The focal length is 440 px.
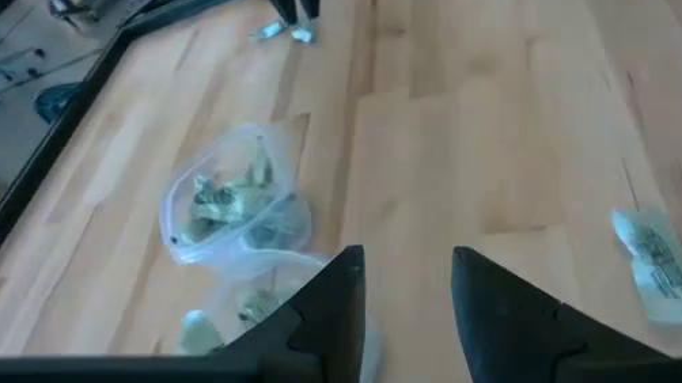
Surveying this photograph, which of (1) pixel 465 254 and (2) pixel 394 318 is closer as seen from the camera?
(1) pixel 465 254

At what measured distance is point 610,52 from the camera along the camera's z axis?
10.54 inches

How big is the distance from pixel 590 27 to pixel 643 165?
0.120 meters

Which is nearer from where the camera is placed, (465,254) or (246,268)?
(465,254)

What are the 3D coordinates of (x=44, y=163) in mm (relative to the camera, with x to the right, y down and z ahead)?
(-349, -33, 538)

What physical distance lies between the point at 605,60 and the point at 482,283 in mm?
251

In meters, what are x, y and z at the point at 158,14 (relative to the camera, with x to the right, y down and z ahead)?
(-0.263, -0.257, 0.648)

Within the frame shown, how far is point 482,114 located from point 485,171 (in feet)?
0.157

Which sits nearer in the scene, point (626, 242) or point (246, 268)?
point (626, 242)

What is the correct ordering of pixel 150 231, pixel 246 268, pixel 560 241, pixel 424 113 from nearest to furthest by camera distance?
pixel 560 241 < pixel 246 268 < pixel 424 113 < pixel 150 231

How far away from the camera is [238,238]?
25.2 cm

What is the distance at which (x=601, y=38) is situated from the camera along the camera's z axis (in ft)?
0.910

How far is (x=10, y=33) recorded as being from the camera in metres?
4.107

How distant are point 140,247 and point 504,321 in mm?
354

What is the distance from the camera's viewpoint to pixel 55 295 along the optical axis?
385 millimetres

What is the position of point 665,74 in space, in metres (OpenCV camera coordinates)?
(0.188, -0.068, 0.241)

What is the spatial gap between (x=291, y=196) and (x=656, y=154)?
206 millimetres

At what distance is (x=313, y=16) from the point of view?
371 millimetres

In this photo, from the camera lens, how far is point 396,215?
272 mm

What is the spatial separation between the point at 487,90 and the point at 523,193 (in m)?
0.091

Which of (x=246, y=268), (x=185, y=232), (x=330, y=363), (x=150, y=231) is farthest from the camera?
(x=150, y=231)

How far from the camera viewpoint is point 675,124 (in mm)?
221

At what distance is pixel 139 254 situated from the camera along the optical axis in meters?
0.366
